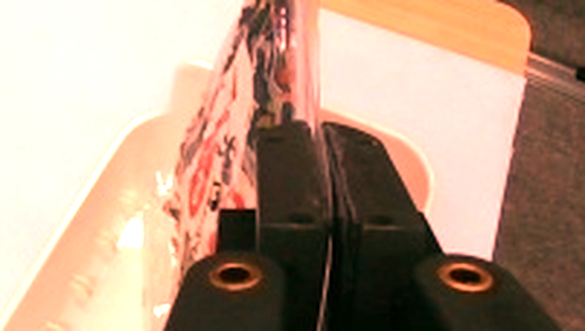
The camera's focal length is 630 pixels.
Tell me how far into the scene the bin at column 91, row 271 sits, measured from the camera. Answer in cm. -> 30.5 cm
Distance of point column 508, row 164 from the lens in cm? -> 39.1 cm
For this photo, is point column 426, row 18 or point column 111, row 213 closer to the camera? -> point column 111, row 213
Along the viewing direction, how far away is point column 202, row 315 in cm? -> 6.6 cm
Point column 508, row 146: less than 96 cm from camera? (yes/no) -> yes
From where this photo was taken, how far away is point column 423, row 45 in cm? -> 42.5 cm
